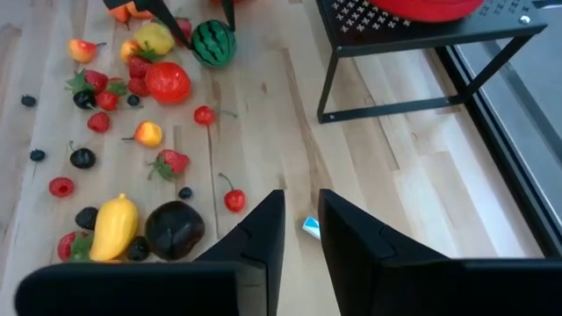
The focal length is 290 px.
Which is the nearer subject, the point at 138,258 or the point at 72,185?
the point at 138,258

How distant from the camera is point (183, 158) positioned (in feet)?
1.109

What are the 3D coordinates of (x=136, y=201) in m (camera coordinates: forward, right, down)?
(0.328, -0.164, 0.050)

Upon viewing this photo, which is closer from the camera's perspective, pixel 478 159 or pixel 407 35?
pixel 407 35

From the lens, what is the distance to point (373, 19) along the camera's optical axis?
273 millimetres

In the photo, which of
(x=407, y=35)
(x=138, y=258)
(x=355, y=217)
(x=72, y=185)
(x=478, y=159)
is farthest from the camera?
(x=478, y=159)

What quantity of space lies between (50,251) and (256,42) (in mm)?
372

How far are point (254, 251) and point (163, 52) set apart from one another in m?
0.411

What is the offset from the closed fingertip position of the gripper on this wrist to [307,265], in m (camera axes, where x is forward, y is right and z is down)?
(0.196, 0.021, 0.097)

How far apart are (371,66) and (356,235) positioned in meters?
0.404

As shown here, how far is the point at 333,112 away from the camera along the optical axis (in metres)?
0.386

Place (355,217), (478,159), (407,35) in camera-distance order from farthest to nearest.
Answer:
(478,159)
(407,35)
(355,217)

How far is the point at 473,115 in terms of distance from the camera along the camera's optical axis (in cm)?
38.8

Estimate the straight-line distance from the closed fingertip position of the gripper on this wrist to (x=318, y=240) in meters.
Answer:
0.223

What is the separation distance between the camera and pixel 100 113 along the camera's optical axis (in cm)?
35.8

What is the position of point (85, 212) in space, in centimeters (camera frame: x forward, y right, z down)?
(30.4, -20.7, 5.9)

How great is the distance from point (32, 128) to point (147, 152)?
155 mm

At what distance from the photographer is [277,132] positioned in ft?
1.222

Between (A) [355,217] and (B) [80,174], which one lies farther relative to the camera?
(B) [80,174]

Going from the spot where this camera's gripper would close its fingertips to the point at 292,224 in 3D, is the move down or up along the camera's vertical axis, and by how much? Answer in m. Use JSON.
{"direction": "down", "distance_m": 0.057}

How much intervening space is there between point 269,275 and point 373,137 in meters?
0.337

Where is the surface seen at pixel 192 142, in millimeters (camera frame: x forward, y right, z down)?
(361, -109, -19)

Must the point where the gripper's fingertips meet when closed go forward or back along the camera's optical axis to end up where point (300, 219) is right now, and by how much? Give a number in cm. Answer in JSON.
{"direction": "forward", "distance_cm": 21.7}

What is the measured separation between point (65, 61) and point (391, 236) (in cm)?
50.3

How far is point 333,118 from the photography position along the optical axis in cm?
38.2

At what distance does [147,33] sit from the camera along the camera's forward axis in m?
0.385

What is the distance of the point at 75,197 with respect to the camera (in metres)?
0.327
